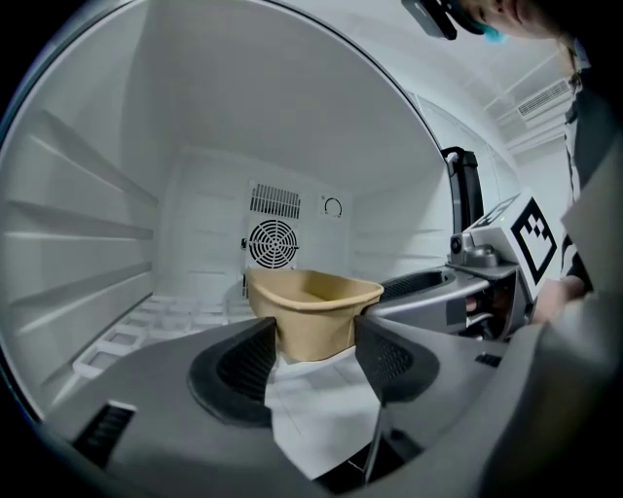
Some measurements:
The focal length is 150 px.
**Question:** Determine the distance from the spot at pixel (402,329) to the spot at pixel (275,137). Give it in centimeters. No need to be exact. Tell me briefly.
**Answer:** approx 23 centimetres

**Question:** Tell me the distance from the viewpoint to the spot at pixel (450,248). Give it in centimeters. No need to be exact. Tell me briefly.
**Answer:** Approximately 17 centimetres.

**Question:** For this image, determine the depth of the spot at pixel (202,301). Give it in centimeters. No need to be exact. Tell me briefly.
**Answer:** Maybe 19 centimetres.

